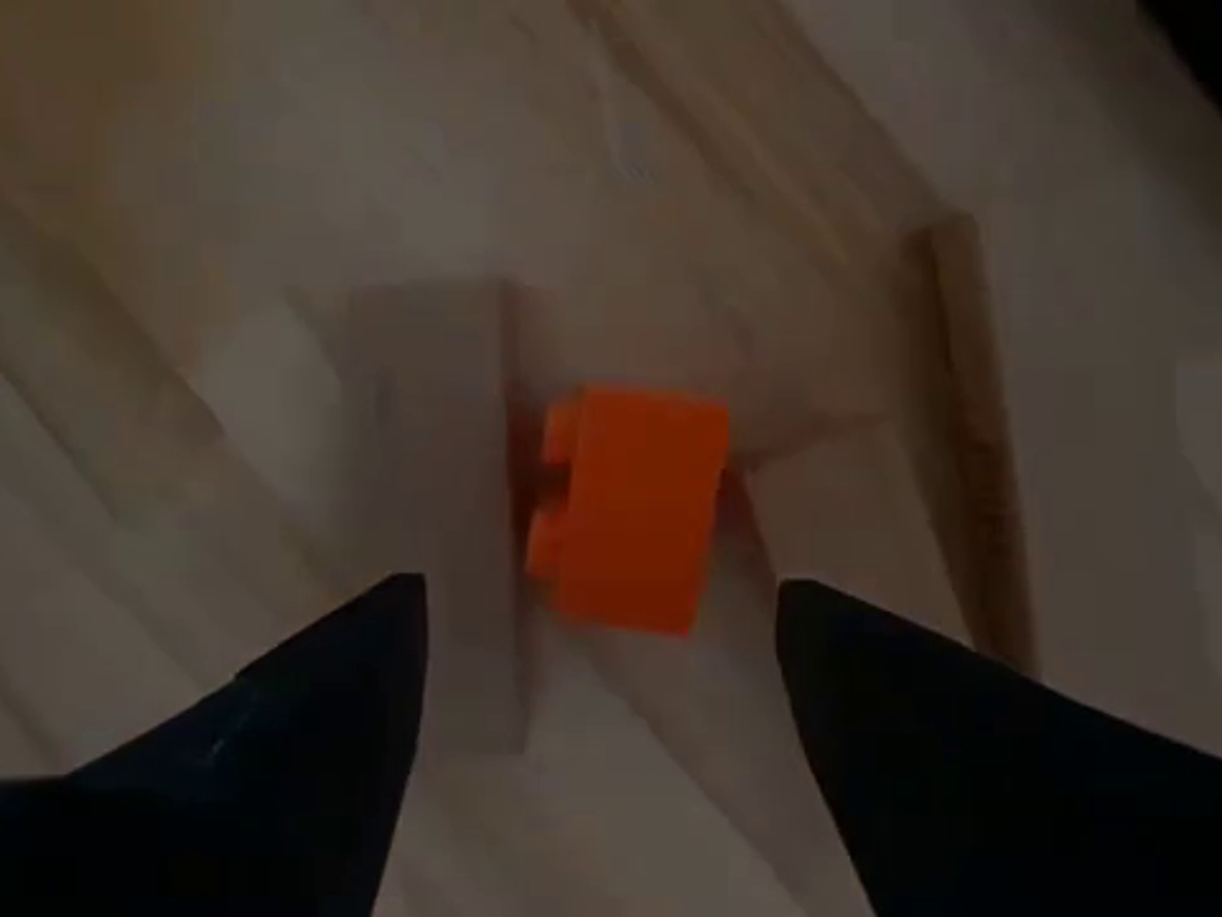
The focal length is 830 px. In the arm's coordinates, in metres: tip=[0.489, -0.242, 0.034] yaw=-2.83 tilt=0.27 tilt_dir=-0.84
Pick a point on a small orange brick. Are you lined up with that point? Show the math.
Small orange brick: at (632, 505)
Spot straight below the gripper: (612, 594)
Gap right in the picture ~ 0.002 m
Gap up in the picture ~ 0.012 m
Picture right, in the arm's axes = (cos(yaw), sin(yaw)) = (cos(-2.83), sin(-2.83)) = (-0.952, -0.307)
Picture up, in the arm's axes = (-sin(yaw), cos(yaw)) = (0.307, -0.952)
Move = gap right * picture right + gap up * picture up = 0.002 * (-0.952, -0.307) + 0.012 * (0.307, -0.952) = (0.002, -0.012) m
Goal = tip + move = (0.489, -0.242) + (0.002, -0.012) = (0.491, -0.254) m
Distance to move = sqrt(0.002**2 + (-0.012)**2) = 0.012 m
Lined up (within 0.02 m)? 0.012 < 0.02, so yes
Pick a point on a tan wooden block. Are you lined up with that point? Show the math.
Tan wooden block: at (449, 510)
Spot straight below the gripper: (612, 594)
Gap right in the picture ~ -0.027 m
Gap up in the picture ~ 0.008 m
Picture right, in the arm's axes = (cos(yaw), sin(yaw)) = (cos(-2.83), sin(-2.83)) = (-0.952, -0.307)
Picture up, in the arm's axes = (-sin(yaw), cos(yaw)) = (0.307, -0.952)
Move = gap right * picture right + gap up * picture up = -0.027 * (-0.952, -0.307) + 0.008 * (0.307, -0.952) = (0.028, 0.001) m
Goal = tip + move = (0.489, -0.242) + (0.028, 0.001) = (0.517, -0.241) m
Distance to move = sqrt(0.028**2 + 0.001**2) = 0.028 m
Lined up (within 0.02 m)? 0.028 >= 0.02, so no
